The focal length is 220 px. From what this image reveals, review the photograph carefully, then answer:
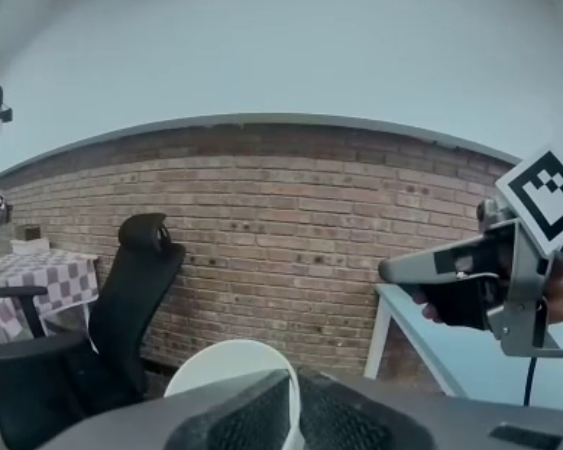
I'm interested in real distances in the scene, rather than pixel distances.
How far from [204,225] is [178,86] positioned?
659 mm

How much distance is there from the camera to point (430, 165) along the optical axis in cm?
88.2

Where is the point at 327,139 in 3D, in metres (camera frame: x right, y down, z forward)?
(0.200, -0.381, 0.942)

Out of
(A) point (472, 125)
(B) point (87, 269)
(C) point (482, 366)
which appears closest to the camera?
(C) point (482, 366)

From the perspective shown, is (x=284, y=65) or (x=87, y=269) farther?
(x=87, y=269)

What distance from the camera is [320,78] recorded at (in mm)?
804

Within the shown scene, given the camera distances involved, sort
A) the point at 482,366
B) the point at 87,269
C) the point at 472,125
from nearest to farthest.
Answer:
the point at 482,366 → the point at 472,125 → the point at 87,269

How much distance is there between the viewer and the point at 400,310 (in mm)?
635

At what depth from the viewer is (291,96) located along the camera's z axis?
2.702ft

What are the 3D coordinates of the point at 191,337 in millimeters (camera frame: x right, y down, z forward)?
(-510, 615, 1067)

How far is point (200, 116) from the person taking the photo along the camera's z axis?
87.9cm

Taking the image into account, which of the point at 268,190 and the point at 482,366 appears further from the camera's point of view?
the point at 268,190

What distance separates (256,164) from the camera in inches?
38.89

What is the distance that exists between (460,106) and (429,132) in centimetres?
20.9

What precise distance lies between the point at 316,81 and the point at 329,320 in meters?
1.045

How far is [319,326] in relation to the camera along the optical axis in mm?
969

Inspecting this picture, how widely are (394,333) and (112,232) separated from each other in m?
1.652

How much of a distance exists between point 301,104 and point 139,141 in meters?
0.875

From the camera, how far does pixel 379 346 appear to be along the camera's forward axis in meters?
0.876

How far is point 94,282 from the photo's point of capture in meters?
1.064

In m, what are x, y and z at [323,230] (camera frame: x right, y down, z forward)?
(0.185, 0.023, 0.957)

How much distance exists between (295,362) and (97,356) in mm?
955

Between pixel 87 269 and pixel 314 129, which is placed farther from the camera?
pixel 87 269
